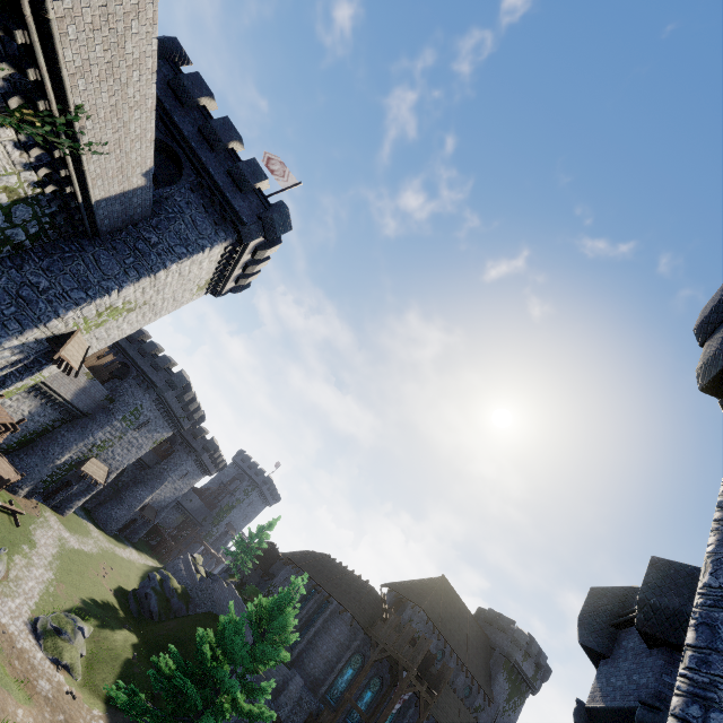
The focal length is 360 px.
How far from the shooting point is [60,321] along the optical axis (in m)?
16.0

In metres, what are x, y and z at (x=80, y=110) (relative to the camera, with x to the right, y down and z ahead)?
(-8.00, -7.16, 10.30)

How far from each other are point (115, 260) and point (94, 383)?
2010cm

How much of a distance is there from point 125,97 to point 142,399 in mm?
33564

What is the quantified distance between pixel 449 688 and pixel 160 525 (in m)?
52.1

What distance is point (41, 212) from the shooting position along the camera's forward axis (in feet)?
45.5

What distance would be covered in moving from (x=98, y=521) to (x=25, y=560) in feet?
81.0

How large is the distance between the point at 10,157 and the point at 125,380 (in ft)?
106

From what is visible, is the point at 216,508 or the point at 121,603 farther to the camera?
the point at 216,508

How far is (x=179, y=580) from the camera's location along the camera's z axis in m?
45.8

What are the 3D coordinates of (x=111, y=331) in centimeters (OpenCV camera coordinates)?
(-1516, -181, 2191)

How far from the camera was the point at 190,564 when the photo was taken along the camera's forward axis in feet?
163

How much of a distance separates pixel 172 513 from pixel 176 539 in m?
7.82

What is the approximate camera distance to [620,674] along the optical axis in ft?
28.9

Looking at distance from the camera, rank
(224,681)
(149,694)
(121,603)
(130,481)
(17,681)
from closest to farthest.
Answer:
1. (224,681)
2. (17,681)
3. (149,694)
4. (121,603)
5. (130,481)

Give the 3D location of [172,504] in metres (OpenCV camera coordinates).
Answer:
(-30.93, 23.36, 59.09)

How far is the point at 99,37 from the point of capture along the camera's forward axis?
8.91 metres

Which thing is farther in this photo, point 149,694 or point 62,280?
point 149,694

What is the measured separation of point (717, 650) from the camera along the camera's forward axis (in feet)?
15.0

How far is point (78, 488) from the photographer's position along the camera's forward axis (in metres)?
39.0

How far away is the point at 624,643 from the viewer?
9484 millimetres

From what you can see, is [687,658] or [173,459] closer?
[687,658]

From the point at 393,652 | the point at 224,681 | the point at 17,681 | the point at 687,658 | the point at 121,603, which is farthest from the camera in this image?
the point at 121,603
